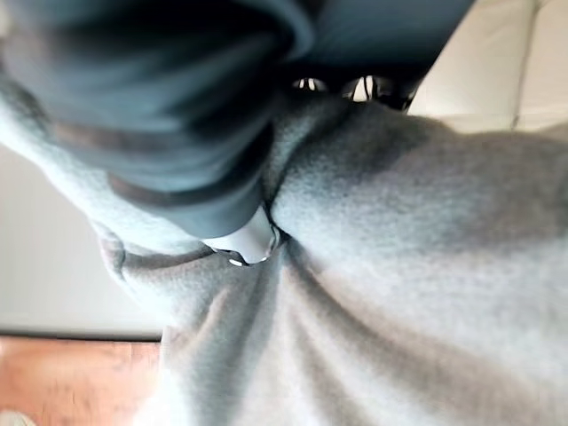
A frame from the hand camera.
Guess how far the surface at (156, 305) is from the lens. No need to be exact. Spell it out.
ten centimetres
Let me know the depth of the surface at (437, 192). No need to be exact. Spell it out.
seven centimetres
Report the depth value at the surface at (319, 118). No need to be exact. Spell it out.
seven centimetres
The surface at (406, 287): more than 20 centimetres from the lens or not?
no
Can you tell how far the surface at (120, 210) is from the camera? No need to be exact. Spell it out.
eight centimetres
